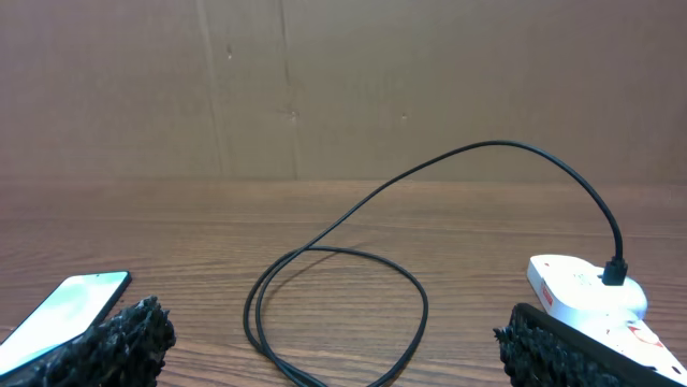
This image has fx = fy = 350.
The point at (111, 37) is how far from the camera? Reply in plain English.
604 millimeters.
Tell which is farther away: the point at (82, 312) or the point at (436, 227). Reply in plain English.
the point at (436, 227)
Pick the nearer of the point at (613, 295) and the point at (77, 361). Reply in plain English.
It looks like the point at (77, 361) is nearer.
Distance of the point at (574, 334) from the lens? Reply in plain English.
About 73 millimeters.
depth from camera for the point at (396, 86)
Reply in plain English.
The depth is 568 millimeters.
